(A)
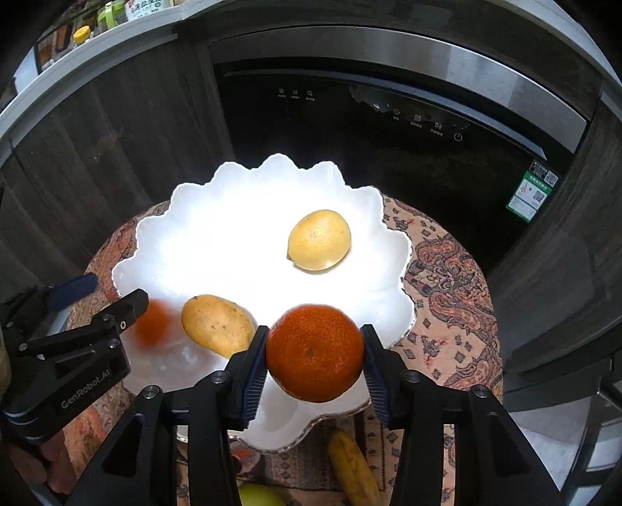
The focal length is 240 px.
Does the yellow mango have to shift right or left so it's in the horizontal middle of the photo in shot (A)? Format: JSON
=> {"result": "right"}
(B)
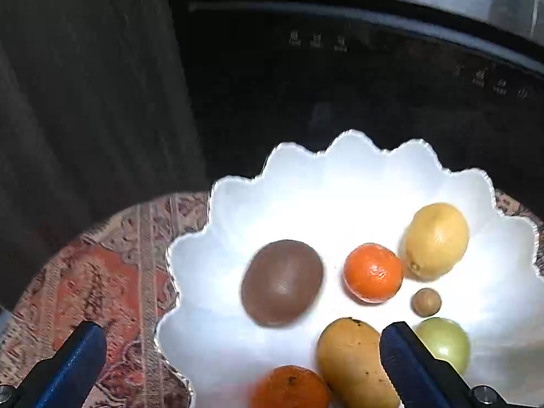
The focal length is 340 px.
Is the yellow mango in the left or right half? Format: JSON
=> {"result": "right"}
